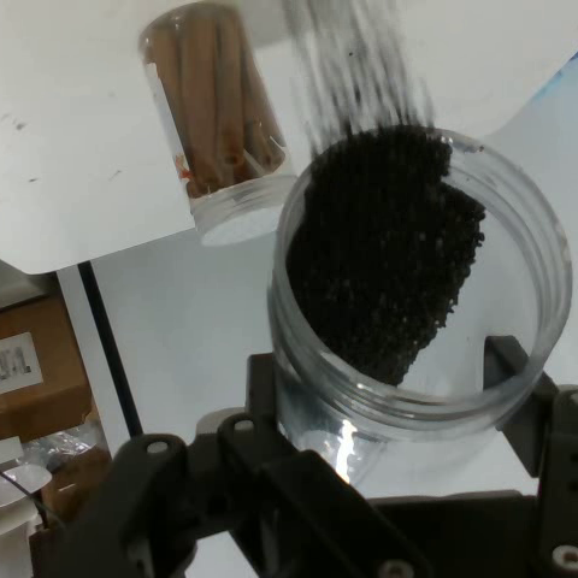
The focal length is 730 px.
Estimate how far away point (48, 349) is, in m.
1.328
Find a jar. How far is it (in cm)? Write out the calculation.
Pixel: (222, 131)
Edges: (167, 138), (269, 104)
Apparent span = sqrt((269 - 167)^2 + (138 - 104)^2) = 108 px
Real span: about 5.9 cm
Distance from the camera = focal length * real span / apparent span = 730 * 5.9 / 108 = 39.9 cm
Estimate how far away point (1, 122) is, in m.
0.451
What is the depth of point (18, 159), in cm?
51.3
